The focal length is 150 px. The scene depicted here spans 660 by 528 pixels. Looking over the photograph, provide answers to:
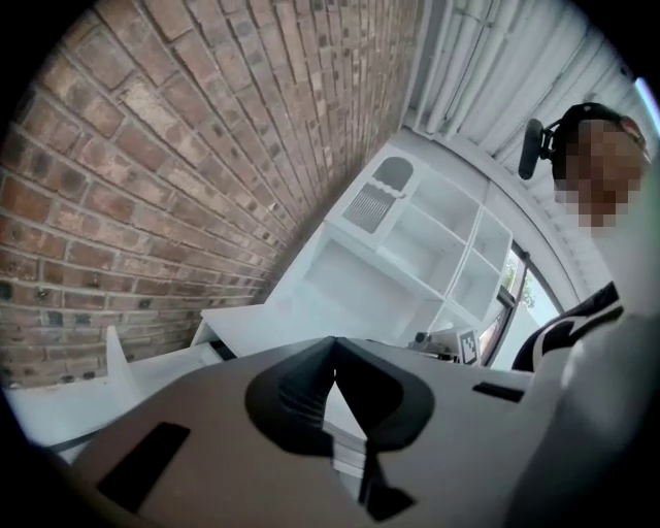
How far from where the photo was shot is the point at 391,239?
0.955 metres

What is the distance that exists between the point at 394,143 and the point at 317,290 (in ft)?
4.947

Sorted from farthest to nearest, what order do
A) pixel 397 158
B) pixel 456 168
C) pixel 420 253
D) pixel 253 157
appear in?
pixel 456 168, pixel 420 253, pixel 397 158, pixel 253 157

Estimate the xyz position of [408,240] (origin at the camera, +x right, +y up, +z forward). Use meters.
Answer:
(0.496, 0.139, 0.939)

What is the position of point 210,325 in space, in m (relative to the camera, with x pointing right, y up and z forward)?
(-0.334, -0.175, 0.350)

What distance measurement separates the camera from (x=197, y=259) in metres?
0.397

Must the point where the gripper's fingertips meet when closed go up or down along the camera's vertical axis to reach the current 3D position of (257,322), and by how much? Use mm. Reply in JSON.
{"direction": "down", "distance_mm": 174}

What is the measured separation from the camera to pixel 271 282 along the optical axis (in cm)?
96.2

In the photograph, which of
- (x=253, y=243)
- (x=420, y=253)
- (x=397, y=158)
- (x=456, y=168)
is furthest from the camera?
(x=456, y=168)

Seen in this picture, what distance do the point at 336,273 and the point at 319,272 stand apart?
0.368 ft

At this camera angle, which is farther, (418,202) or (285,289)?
(418,202)

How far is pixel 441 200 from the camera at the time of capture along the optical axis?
34.43 inches

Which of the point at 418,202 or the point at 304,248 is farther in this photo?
the point at 418,202

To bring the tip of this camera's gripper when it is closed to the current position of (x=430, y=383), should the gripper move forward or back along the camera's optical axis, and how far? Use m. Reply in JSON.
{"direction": "back", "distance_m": 0.062}

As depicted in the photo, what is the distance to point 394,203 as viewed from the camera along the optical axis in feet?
2.392

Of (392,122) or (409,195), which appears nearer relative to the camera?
(409,195)

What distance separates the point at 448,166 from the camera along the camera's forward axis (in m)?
1.141

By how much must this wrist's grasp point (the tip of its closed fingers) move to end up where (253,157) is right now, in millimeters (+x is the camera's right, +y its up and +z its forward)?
(-233, 354, 258)

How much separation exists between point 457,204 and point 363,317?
3.101ft

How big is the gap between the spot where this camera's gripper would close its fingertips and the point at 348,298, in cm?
85.7

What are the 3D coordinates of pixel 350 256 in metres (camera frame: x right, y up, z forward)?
(0.116, 0.039, 0.983)

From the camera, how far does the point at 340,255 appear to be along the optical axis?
0.990 m

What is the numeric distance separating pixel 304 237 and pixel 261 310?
54.7 centimetres

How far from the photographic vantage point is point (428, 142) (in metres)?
1.201

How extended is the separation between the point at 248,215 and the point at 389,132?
1.373m

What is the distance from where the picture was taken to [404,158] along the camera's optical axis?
30.55 inches

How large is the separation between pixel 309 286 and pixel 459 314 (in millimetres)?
843
